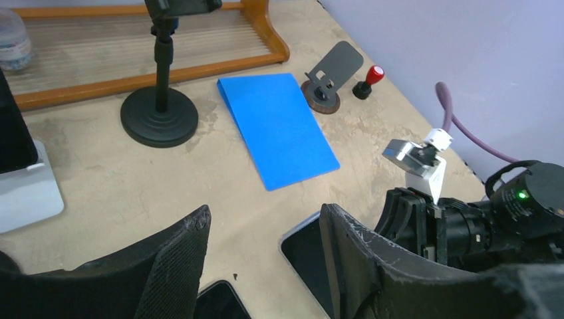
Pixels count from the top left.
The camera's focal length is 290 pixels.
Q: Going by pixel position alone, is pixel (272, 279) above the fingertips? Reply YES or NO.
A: NO.
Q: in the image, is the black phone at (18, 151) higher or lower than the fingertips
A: Higher.
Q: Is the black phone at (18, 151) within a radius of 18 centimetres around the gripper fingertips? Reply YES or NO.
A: NO.
